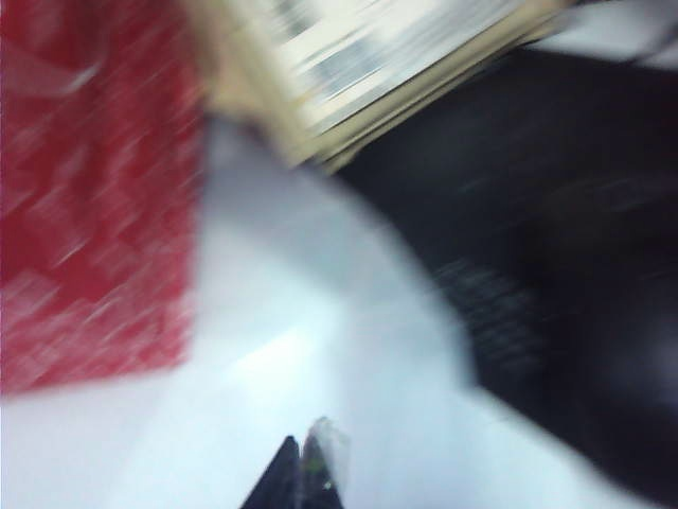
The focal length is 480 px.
Estimate the extra distance from the camera to the spot at (265, 229) compared with the spot at (201, 437). (Unit: cm) Return JSON.

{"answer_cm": 6.1}

If I drew a straight line from the spot at (265, 229) to the spot at (413, 441), how long would it be in cm? Return JSON.

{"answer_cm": 12.9}

Depth estimate for the spot at (556, 138), please. (Unit: cm) Return JSON.

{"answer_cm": 24.2}

What depth does the camera see the spot at (646, 288) at in cm? Return JSON.

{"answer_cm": 14.6}

Is the spot at (304, 22) more in the foreground than the spot at (413, 441)? Return JSON.

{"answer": false}

What's the distance from my viewpoint to the spot at (387, 410) in cm? Return JSON.

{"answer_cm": 18.6}

